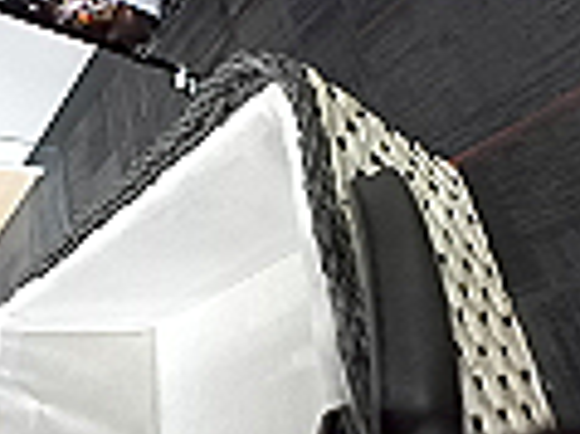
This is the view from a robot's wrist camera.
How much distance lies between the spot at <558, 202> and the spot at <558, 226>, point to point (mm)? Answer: ~34mm
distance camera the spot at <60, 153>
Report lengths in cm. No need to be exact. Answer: ~191cm
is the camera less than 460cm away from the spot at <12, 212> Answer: yes
